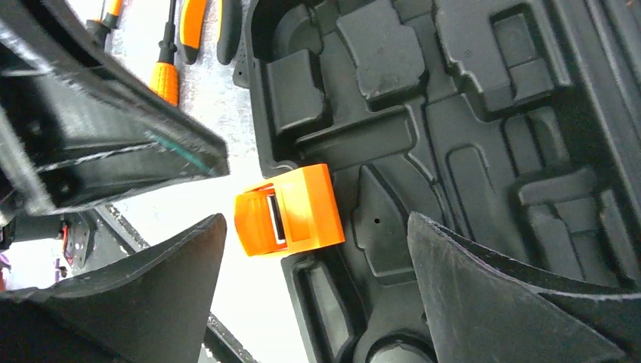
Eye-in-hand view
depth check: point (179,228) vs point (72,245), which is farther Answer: point (72,245)
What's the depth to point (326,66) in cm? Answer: 17.8
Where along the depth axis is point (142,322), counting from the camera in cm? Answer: 7.9
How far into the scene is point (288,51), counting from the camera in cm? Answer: 19.5
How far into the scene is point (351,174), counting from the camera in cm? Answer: 17.4
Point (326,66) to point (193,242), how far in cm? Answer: 11.8
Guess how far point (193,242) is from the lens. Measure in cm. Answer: 10.9
